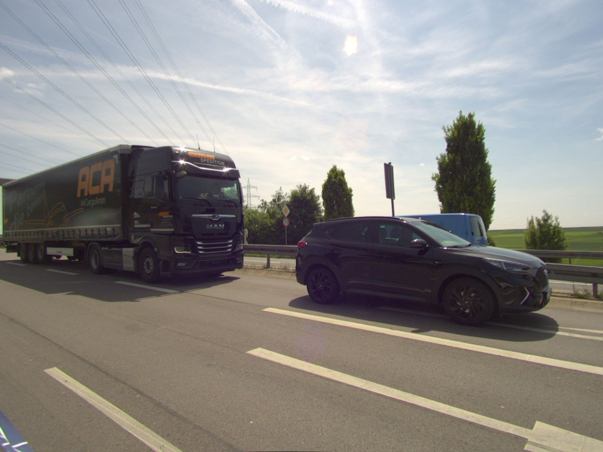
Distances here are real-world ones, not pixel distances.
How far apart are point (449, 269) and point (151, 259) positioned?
7.68m

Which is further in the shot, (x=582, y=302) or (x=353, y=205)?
(x=353, y=205)

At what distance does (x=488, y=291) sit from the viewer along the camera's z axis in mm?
5491

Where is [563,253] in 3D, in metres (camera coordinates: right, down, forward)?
(11.07, 1.13, 16.36)

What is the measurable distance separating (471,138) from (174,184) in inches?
751

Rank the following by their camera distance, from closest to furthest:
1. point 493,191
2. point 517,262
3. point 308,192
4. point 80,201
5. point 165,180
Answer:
point 517,262
point 165,180
point 80,201
point 493,191
point 308,192

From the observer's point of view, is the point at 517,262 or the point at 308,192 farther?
the point at 308,192

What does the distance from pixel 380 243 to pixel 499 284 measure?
1.95m

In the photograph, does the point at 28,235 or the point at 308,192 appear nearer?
the point at 28,235

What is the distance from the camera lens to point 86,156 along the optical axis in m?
12.5

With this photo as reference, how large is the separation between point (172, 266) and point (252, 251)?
11.7 ft

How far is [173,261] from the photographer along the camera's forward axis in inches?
375

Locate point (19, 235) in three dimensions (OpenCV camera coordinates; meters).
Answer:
(-13.59, 0.46, 17.63)

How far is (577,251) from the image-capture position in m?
16.1

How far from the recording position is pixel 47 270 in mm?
14714

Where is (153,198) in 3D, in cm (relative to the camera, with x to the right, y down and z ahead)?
(-397, -72, 992)

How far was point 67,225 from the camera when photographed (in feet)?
44.2

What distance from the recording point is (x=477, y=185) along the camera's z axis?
23.6 metres

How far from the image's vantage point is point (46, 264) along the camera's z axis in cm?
1604

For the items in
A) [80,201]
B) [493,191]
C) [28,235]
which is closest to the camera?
[80,201]

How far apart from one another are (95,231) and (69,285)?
2.45m

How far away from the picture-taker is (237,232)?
35.6 ft

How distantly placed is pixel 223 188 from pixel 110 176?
351cm
